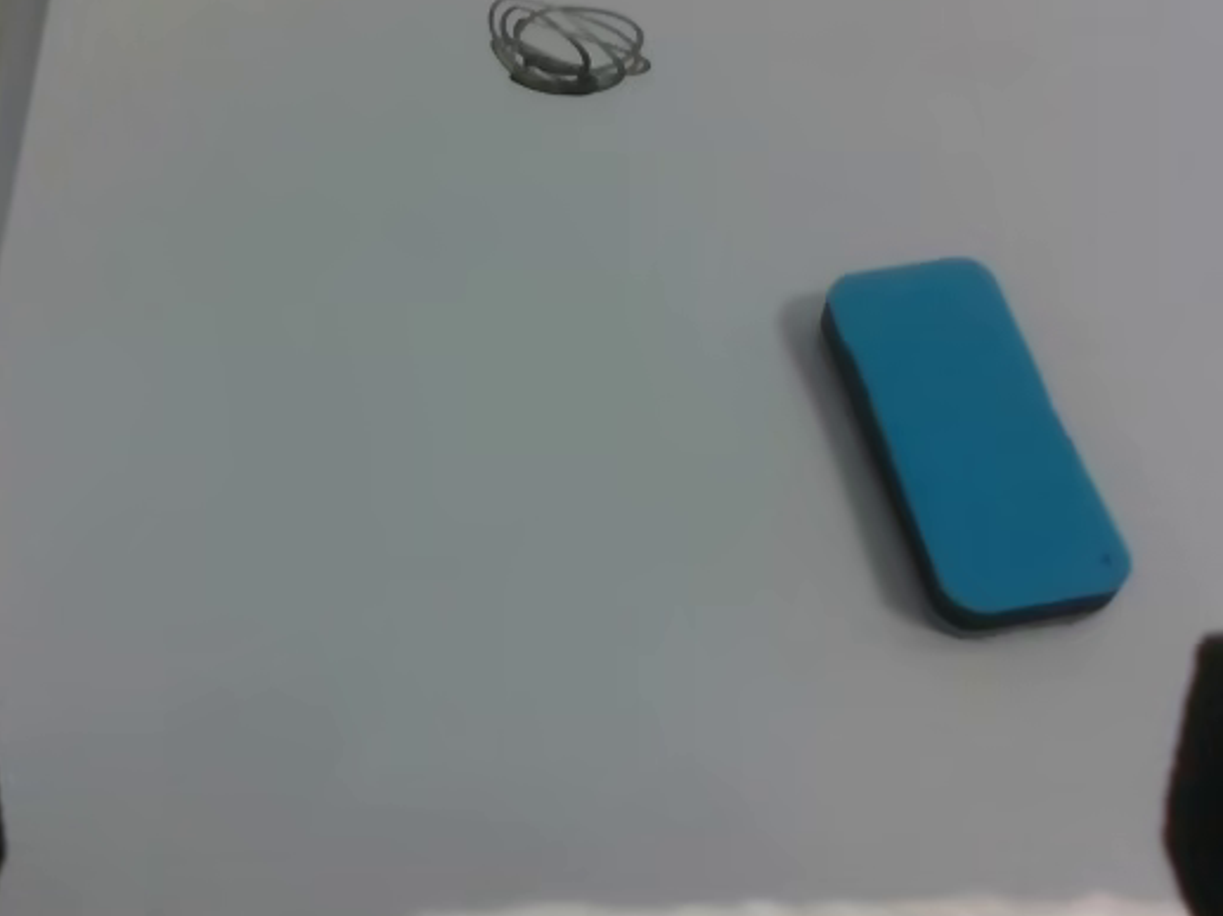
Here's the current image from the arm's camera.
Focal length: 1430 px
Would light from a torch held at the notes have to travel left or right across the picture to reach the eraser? Right
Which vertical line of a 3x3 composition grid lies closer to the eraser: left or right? Right
